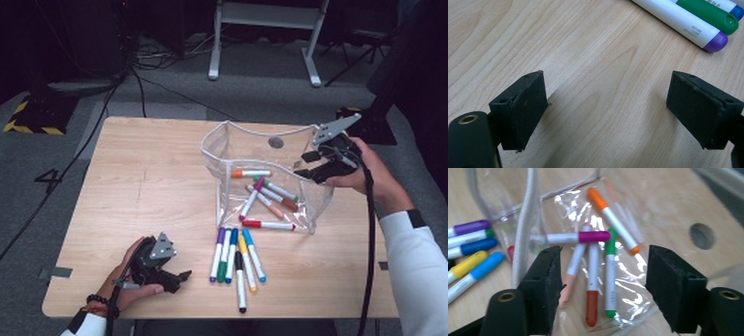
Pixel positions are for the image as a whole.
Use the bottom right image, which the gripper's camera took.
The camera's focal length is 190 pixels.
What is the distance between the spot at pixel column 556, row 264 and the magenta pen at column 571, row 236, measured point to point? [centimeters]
20.1
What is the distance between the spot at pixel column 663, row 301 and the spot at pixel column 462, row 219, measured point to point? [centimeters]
31.3
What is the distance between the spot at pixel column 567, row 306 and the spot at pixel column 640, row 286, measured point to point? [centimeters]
11.3
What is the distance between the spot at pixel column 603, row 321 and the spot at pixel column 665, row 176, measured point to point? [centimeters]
29.3
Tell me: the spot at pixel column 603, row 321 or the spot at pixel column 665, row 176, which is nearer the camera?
spot at pixel column 603, row 321
